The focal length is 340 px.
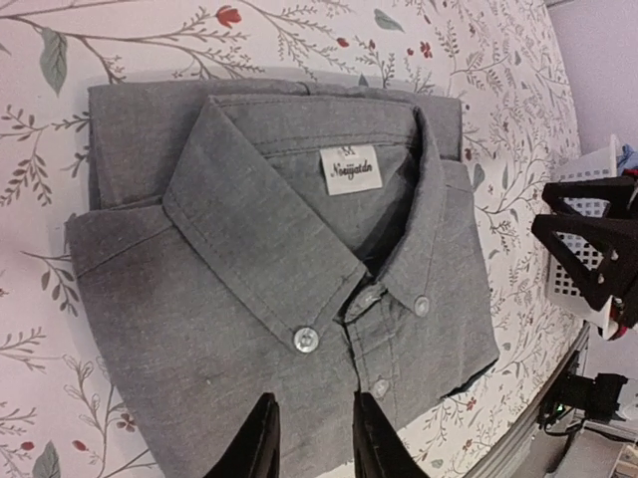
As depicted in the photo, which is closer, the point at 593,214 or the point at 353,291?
the point at 353,291

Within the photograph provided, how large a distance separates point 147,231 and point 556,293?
47.2cm

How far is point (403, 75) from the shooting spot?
23.5 cm

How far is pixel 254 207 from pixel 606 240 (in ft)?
0.68

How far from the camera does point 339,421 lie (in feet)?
0.55

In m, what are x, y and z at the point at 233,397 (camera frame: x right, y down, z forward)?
(-0.038, 0.075, 0.141)

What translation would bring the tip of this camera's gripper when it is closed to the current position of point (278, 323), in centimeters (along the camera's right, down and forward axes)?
(-1.7, -1.2, 5.6)

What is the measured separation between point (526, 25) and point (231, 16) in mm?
486

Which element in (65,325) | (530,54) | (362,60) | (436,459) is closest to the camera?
(65,325)

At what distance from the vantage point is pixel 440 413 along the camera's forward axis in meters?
0.28

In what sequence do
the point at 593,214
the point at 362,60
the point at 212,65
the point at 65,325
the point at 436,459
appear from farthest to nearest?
the point at 593,214 > the point at 436,459 > the point at 362,60 > the point at 212,65 > the point at 65,325

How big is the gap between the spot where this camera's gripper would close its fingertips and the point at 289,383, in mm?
65

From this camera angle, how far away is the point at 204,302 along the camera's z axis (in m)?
0.14

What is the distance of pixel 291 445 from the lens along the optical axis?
0.498ft

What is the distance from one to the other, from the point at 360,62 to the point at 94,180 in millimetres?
181

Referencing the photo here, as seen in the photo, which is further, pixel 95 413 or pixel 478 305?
pixel 478 305

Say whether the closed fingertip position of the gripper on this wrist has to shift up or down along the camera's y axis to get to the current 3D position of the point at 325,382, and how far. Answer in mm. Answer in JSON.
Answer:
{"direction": "down", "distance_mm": 24}

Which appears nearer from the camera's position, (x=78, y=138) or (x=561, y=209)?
(x=78, y=138)

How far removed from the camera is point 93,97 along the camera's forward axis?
0.12 m

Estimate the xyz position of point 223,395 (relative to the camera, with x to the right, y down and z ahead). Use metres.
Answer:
(-0.042, 0.074, 0.139)

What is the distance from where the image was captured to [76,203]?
0.13 m

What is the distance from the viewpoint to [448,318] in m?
0.22

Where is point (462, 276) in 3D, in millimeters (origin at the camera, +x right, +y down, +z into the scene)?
(106, 31, 230)

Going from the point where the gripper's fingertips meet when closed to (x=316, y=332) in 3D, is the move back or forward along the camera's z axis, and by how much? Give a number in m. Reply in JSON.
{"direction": "forward", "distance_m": 0.062}

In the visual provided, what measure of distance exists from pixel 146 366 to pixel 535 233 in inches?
9.64

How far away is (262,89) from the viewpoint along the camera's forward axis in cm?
16.1

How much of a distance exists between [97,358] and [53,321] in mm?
28
